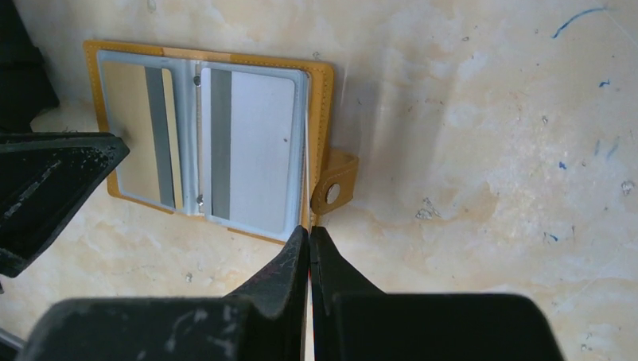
Give me the direct distance from pixel (x=558, y=203) to pixel (x=629, y=251). Measure in centimeters. No need to be exact. Say it as you would aloud.
Four centimetres.

is pixel (x=629, y=251) closer than 8 centimetres to the camera
No.

Which is more close to camera, pixel (x=166, y=171) or pixel (x=65, y=195)?
Pixel (x=65, y=195).

Need to know the nearer one: pixel (x=344, y=153) or pixel (x=134, y=103).
Pixel (x=344, y=153).

Find the depth of pixel (x=558, y=203). Measure in centimeters. No need to be exact. Say it as you would aloud.
Fifteen centimetres.

In three-dimensional space, how far apart are pixel (x=65, y=195) and pixel (x=166, y=171) in centimeters? No need to be exact. Say it as you would aloud.
Five centimetres.

In this picture, how far from the camera is pixel (x=562, y=11) in centimeters? No need to be exact. Say it as you would aloud.
Thirteen centimetres.

